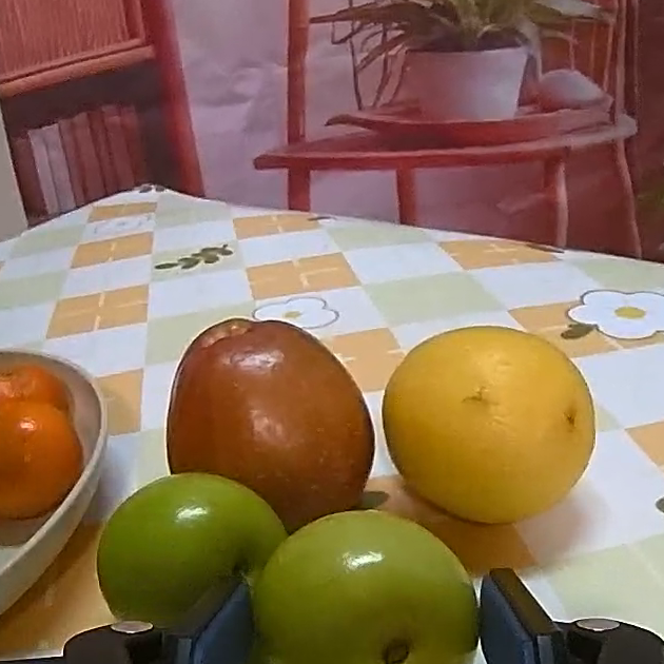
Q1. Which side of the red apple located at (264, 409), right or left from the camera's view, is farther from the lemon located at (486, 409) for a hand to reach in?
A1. Left.

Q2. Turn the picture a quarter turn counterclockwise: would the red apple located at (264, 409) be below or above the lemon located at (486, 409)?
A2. Below.

